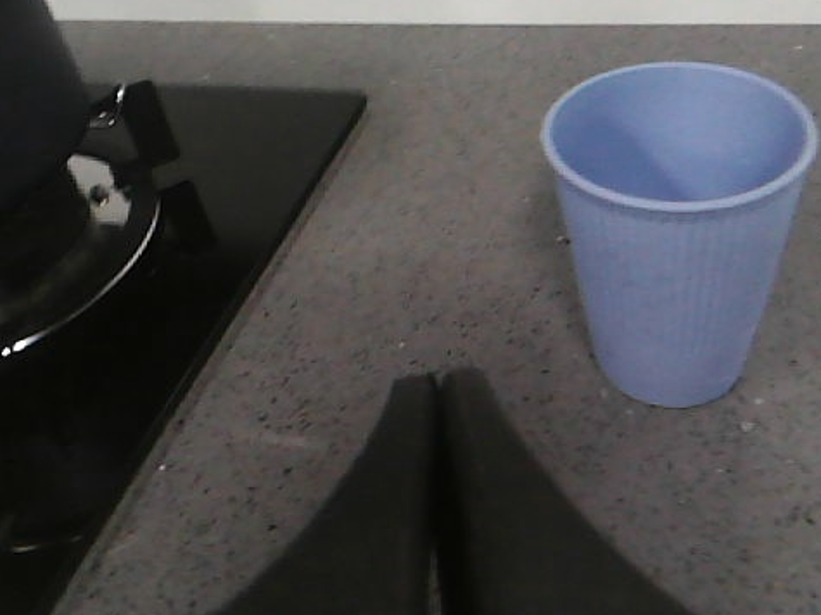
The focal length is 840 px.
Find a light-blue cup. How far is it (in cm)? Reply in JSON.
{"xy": [680, 227], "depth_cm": 24.2}
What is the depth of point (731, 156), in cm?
29.4
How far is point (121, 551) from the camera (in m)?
0.297
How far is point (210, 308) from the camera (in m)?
0.379
